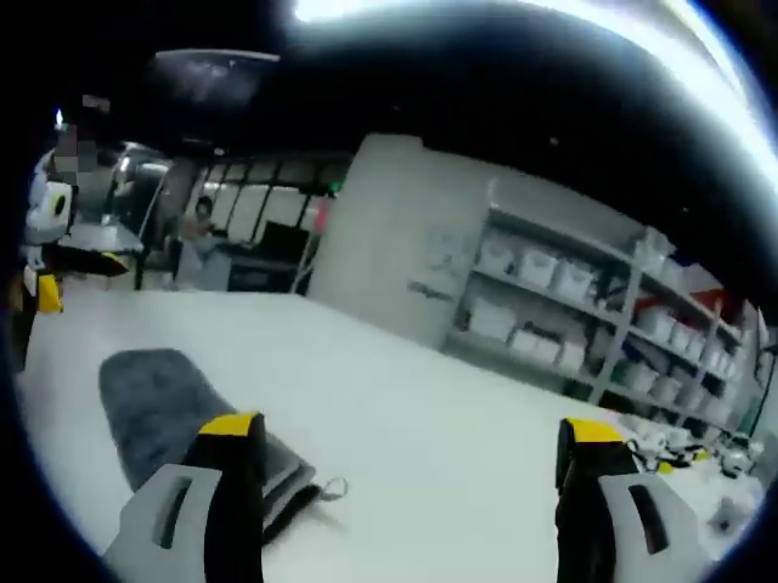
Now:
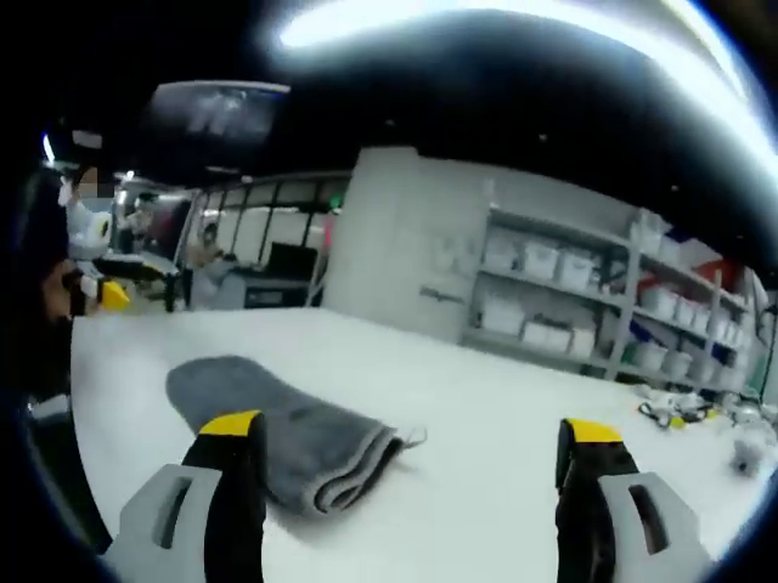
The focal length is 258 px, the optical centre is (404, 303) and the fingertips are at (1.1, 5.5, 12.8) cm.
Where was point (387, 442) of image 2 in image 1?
[298, 489]
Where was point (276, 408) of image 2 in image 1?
[198, 415]
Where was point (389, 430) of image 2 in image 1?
[306, 471]
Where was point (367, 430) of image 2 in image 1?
[282, 467]
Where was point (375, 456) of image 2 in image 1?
[281, 501]
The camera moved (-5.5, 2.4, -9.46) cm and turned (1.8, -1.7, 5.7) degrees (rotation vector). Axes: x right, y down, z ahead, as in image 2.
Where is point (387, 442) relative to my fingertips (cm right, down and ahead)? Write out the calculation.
Match in image 1: (298, 489)
Lens distortion: too large to triangulate
Depth by eye ≈ 26.6 cm
Right of the camera ≈ -2.0 cm
Down from the camera ≈ 16.1 cm
From the fingertips = (right, down, depth) - fingertips = (-2.0, 16.1, 26.6) - (1.1, 5.5, 12.8) = (-3.1, 10.6, 13.8) cm
Between the fingers? no
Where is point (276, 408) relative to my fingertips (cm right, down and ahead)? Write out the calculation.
Match in image 1: (198, 415)
Lens distortion: too large to triangulate
Depth by eye ≈ 28.6 cm
Right of the camera ≈ -16.7 cm
Down from the camera ≈ 13.7 cm
From the fingertips = (right, down, depth) - fingertips = (-16.7, 13.7, 28.6) - (1.1, 5.5, 12.8) = (-17.8, 8.2, 15.8) cm
Between the fingers? no
